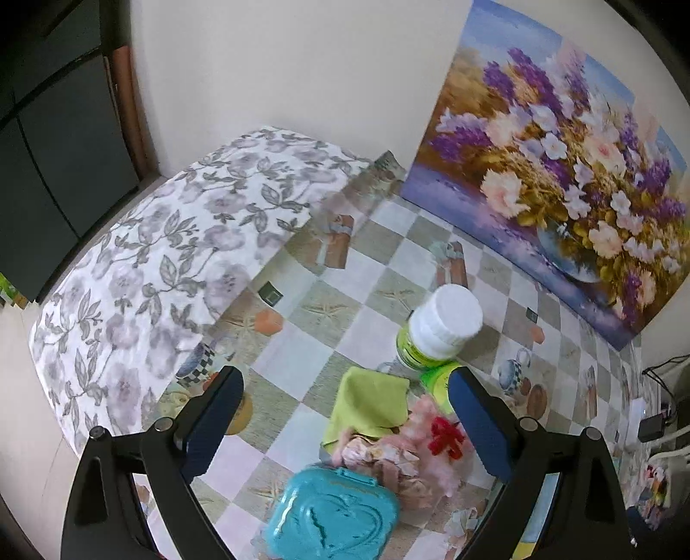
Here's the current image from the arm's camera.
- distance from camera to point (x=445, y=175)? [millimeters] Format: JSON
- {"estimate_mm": 361}
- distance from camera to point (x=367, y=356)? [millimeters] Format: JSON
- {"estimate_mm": 281}
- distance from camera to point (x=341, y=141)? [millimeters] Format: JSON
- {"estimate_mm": 491}
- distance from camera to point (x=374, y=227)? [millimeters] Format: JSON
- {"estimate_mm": 377}
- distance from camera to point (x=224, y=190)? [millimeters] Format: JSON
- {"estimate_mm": 387}
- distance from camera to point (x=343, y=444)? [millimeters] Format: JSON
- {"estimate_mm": 212}
